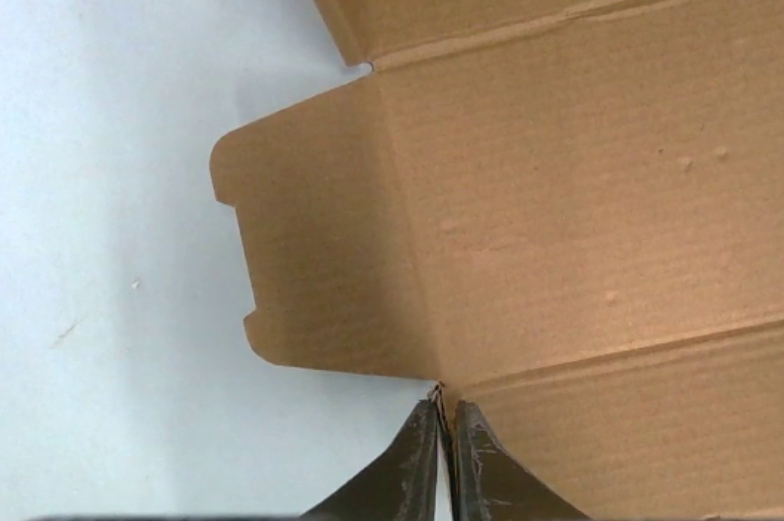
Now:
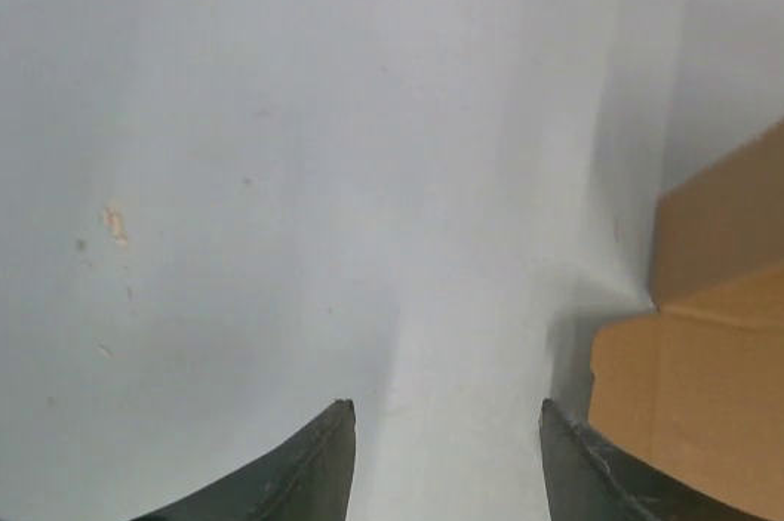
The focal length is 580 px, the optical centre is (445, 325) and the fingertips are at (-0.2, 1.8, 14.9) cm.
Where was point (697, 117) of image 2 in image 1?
out of view
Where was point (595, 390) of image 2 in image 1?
[241, 234]
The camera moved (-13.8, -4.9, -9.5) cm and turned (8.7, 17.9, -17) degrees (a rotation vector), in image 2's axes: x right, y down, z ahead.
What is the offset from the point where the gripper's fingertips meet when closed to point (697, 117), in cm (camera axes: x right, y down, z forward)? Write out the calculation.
Match in image 1: out of view, so can't triangulate
Estimated depth ≈ 26.7 cm
Right of the camera ≈ 11.8 cm
Down from the camera ≈ -9.7 cm
From the fingertips = (right, down, depth) - fingertips = (11.8, -9.7, 26.7) - (-0.2, 1.8, 14.9) = (12.0, -11.5, 11.8) cm
Between the fingers? no
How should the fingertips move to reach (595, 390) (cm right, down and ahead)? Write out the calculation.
Match in image 1: (241, 234)
Lens distortion: small
Without the rotation = (241, 234) rotated by (-8.7, -17.9, 17) degrees = (45, 221)
Parallax in x = 45 - 595 = -550 px
Pixels from centre = 45 - 445 = -400 px
Depth = (focal length × move right - pixels from centre × move ahead) / parallax = (580 × (-13.8) - (-400) × (-9.5)) / (-550) = (-8004 - 3800) / (-550) = -11804 / (-550) = 21.5 cm
Right of the camera = (x - centre x) × depth / focal length = (595 - 445) × 21.5 / 580 = 5.6 cm
Down from the camera = (y - centre y) × depth / focal length = (390 - 325) × 21.5 / 580 = 2.4 cm
From the fingertips = (right, down, depth) - fingertips = (5.6, 2.4, 21.5) - (-0.2, 1.8, 14.9) = (5.8, 0.6, 6.6) cm
Between the fingers? no
